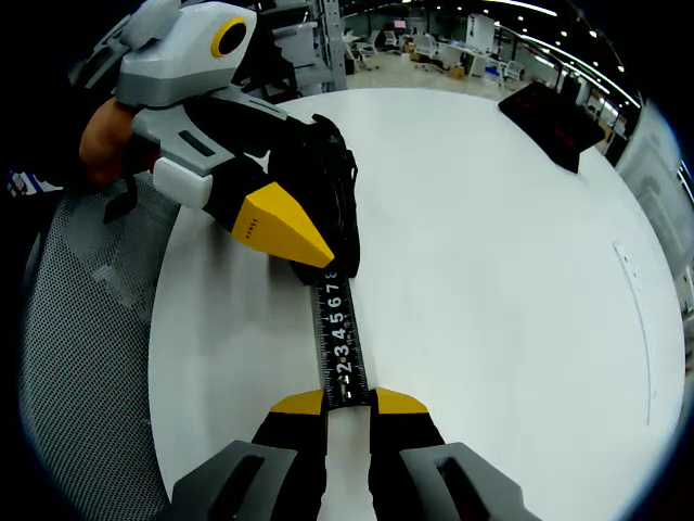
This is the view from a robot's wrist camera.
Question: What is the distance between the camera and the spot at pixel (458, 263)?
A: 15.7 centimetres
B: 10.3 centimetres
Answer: A

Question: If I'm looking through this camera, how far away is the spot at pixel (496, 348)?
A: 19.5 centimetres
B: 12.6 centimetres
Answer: B

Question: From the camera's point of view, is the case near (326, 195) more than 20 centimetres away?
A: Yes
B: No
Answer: B

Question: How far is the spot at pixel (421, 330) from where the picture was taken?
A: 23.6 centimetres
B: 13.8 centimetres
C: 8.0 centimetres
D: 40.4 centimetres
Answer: B

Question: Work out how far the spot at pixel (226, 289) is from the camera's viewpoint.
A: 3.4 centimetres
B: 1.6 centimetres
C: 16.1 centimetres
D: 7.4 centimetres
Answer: C

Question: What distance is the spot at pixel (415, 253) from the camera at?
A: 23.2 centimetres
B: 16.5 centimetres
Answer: B

